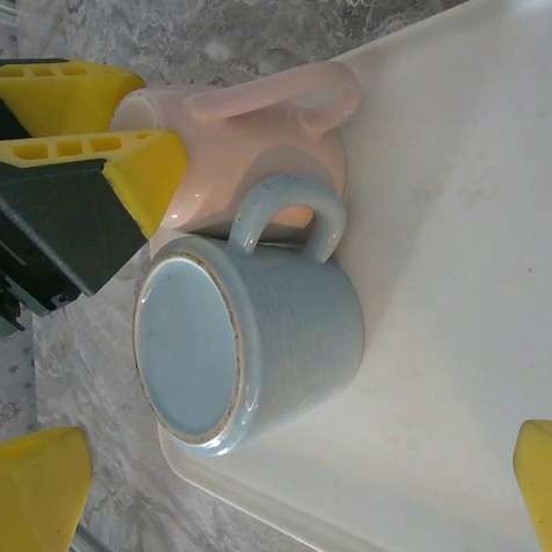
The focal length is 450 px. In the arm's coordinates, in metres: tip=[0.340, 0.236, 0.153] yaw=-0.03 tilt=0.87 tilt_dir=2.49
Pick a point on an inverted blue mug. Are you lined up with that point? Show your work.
Inverted blue mug: pixel (255, 334)
Spot straight below the gripper: (520, 361)
Offset right in the image: about -0.073 m
Offset up in the image: about 0.015 m
Image right, in the arm's axes = (cos(yaw), sin(yaw)) = (cos(-0.03), sin(-0.03)) = (1.000, -0.030)
Image up, in the arm's axes = (-sin(yaw), cos(yaw)) = (0.030, 1.000)
Move = offset right * image right + offset up * image up = -0.073 * (1.000, -0.030) + 0.015 * (0.030, 1.000) = (-0.073, 0.017) m
New position = tip + move = (0.340, 0.236) + (-0.073, 0.017) = (0.267, 0.253) m
Distance to move = sqrt((-0.073)^2 + 0.017^2) = 0.075 m
Lined up (within 0.02 m)? 0.075 >= 0.02, so no
